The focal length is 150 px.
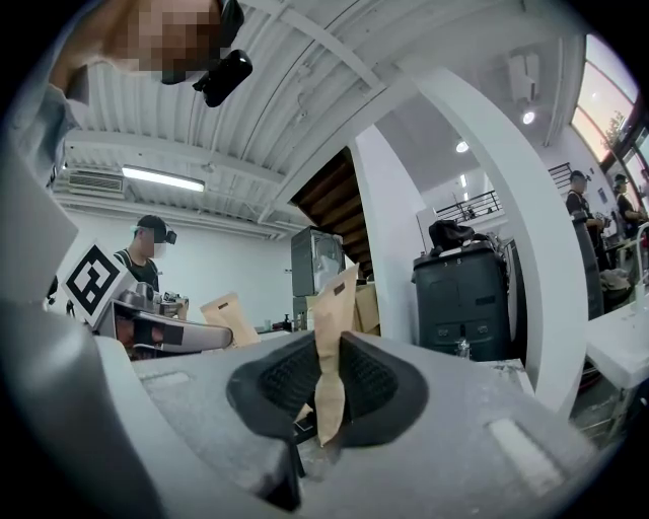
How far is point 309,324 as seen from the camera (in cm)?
105.1

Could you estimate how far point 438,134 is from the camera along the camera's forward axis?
369.5cm

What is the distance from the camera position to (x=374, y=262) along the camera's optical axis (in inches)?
42.37

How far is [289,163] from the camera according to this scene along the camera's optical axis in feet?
6.263

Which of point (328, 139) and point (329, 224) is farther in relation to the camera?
point (329, 224)

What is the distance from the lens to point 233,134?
132.3 cm

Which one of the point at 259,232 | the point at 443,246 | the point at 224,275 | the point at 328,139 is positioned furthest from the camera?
the point at 259,232

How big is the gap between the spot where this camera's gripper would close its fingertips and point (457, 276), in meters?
0.976

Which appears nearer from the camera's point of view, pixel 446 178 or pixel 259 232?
pixel 259 232

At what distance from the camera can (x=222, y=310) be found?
0.159 meters

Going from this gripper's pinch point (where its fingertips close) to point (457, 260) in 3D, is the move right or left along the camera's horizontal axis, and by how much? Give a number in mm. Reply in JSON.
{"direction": "right", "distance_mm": 757}

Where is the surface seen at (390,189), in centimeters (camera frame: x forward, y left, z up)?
(159.0, -70.0, 73.2)

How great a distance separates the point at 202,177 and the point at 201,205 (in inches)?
30.67

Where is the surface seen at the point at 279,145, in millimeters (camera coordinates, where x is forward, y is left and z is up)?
(1610, 610, 1334)

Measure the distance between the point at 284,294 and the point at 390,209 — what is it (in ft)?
9.281

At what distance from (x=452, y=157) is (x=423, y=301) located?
21.688 feet

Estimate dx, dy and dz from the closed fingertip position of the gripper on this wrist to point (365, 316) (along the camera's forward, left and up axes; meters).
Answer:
(0.802, -0.237, -0.343)

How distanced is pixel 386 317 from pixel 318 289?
87.7 centimetres

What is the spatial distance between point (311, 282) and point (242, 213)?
235.5 centimetres

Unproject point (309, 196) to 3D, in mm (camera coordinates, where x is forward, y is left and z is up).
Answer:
(2315, 301, 907)

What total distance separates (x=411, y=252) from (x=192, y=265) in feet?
11.425

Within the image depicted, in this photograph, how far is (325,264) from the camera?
182.9cm

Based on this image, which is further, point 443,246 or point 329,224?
point 329,224

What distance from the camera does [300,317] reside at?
1258 millimetres

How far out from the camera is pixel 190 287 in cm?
216.5

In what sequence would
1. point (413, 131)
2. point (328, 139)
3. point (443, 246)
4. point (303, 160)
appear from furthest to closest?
point (413, 131), point (303, 160), point (328, 139), point (443, 246)

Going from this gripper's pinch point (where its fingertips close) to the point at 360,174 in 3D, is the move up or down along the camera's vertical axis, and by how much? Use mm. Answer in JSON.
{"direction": "up", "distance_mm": 756}
